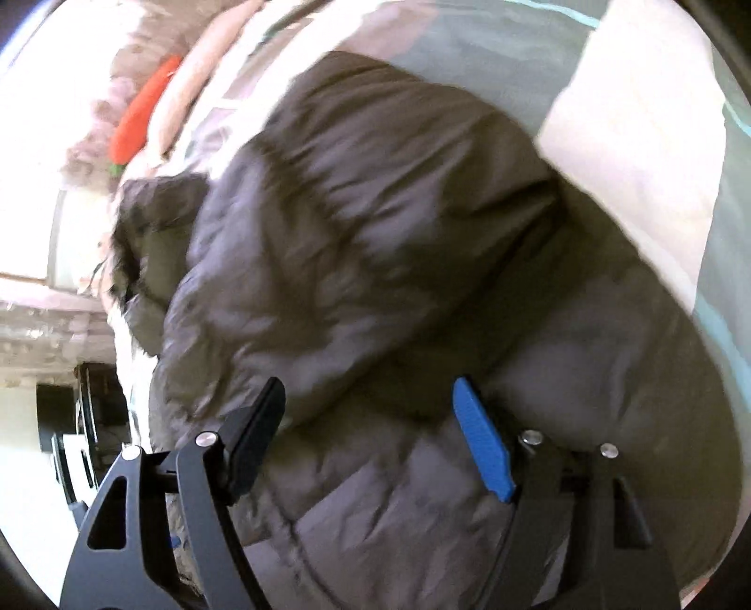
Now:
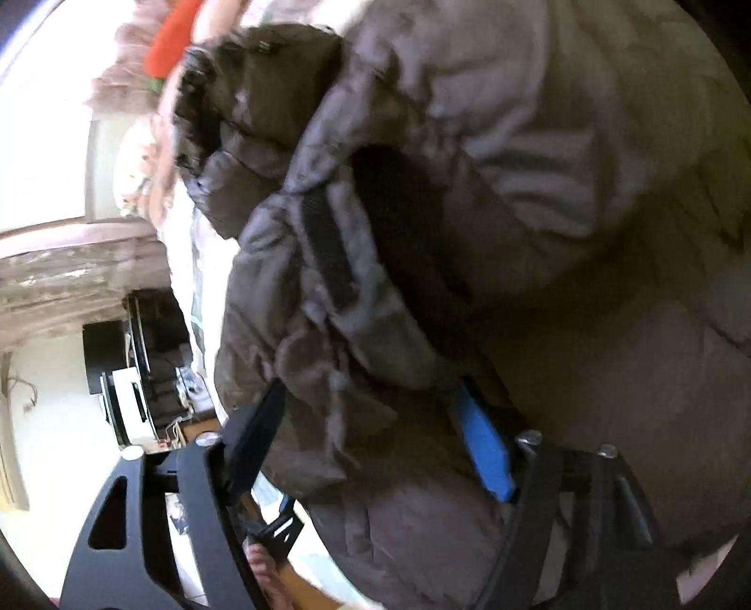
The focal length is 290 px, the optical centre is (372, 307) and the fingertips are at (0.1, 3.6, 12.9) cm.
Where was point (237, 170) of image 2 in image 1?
[145, 316]
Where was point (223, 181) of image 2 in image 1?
[138, 320]
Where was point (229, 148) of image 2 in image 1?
[138, 300]
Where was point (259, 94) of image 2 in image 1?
[151, 258]
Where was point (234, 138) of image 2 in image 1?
[140, 294]
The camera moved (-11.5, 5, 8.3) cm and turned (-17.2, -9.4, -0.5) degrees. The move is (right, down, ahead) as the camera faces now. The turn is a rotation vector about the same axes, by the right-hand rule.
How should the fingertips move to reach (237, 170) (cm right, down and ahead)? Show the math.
Same point in image 1: (145, 316)
Lens distortion: too large to triangulate
Depth ≈ 24.1 cm
Right of the camera ≈ -13.4 cm
Down from the camera ≈ -13.6 cm
From the fingertips = (right, down, depth) - fingertips = (-13.4, -13.6, 24.1) - (0.1, 3.6, 12.9) = (-13.5, -17.2, 11.2) cm
Would closing now pinch that exact spot? no
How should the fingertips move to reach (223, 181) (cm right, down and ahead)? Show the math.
Same point in image 1: (138, 320)
Lens distortion: too large to triangulate
Depth ≈ 25.4 cm
Right of the camera ≈ -15.6 cm
Down from the camera ≈ -13.2 cm
From the fingertips = (right, down, depth) - fingertips = (-15.6, -13.2, 25.4) - (0.1, 3.6, 12.9) = (-15.7, -16.8, 12.5) cm
Would closing now pinch that exact spot? no
